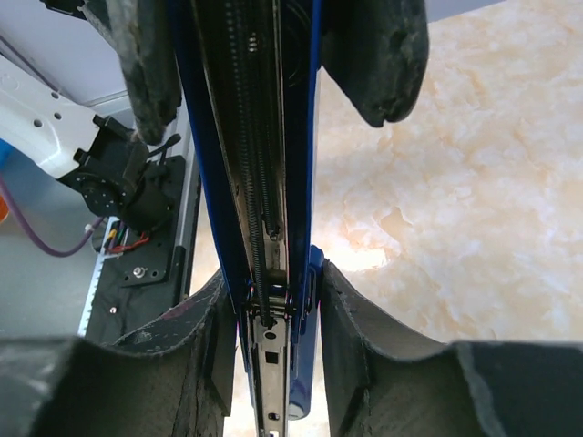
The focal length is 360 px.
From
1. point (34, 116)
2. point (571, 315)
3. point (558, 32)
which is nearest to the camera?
point (571, 315)

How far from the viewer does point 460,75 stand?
0.459 metres

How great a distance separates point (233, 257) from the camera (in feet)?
0.328

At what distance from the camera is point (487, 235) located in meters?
0.349

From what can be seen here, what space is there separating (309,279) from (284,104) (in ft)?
0.222

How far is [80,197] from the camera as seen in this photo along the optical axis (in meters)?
0.562

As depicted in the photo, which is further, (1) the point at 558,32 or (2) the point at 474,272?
(1) the point at 558,32

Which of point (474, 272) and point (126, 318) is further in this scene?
point (126, 318)

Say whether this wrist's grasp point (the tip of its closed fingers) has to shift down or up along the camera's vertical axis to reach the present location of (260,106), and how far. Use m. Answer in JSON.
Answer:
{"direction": "up", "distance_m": 0.042}

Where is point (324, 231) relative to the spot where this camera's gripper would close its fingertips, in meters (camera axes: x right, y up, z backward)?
(0.041, 0.009, -0.256)

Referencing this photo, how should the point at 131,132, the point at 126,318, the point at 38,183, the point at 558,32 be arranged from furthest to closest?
the point at 38,183 → the point at 558,32 → the point at 126,318 → the point at 131,132

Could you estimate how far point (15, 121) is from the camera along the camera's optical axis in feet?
1.013

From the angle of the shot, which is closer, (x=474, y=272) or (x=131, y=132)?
(x=474, y=272)

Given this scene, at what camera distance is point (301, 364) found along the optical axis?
151 mm

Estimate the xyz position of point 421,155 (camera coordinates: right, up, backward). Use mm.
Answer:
(152, 78, -417)

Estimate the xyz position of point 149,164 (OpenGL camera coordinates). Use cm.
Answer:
(-21.1, 8.5, -53.0)

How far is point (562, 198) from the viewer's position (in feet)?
1.131

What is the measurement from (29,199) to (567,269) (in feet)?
2.465

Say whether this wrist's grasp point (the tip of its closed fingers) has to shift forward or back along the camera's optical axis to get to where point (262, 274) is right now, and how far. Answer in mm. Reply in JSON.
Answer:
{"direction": "back", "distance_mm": 46}

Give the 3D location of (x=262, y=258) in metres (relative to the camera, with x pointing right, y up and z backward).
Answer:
(-0.008, -0.010, -0.099)

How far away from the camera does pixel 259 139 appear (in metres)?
0.074

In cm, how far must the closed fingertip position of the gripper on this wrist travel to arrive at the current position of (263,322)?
3.5

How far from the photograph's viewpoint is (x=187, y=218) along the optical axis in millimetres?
473

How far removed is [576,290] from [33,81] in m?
0.515

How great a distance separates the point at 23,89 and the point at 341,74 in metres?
0.358

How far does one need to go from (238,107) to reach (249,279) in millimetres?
58

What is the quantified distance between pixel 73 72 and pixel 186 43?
0.727 m
